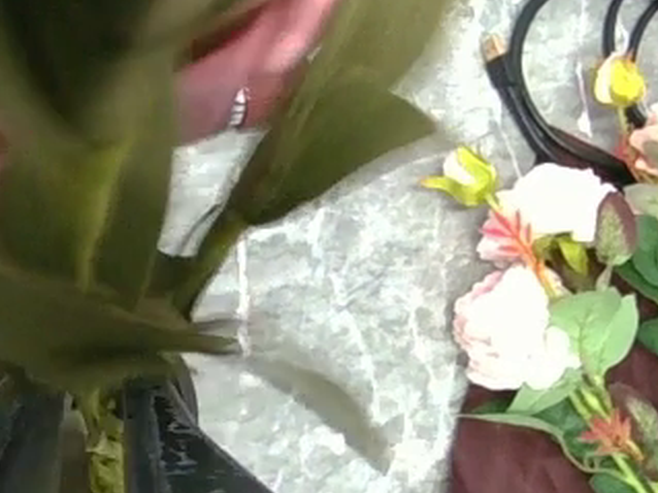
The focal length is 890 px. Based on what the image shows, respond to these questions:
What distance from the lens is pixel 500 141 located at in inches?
22.04

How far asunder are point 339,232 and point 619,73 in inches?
7.10

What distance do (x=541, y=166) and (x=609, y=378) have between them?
128 millimetres

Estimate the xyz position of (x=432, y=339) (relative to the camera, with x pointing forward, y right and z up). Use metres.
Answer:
(0.515, 0.054, -0.051)

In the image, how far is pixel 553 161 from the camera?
56.3cm

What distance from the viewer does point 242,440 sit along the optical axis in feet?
1.521

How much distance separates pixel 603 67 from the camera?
1.800 ft

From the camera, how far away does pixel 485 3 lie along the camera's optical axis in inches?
22.81

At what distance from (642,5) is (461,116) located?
6.06 inches

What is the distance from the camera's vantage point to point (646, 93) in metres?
0.605

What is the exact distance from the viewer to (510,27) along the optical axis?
1.903 ft

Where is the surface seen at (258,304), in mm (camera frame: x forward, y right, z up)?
(484, -39, -31)

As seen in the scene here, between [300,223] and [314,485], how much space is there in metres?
0.141

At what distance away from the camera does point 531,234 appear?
49.5 cm

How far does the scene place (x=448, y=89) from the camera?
556mm

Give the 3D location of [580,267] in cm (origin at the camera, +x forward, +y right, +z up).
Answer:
(49.8, 12.5, -1.1)

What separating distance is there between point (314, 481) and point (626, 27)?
13.76 inches
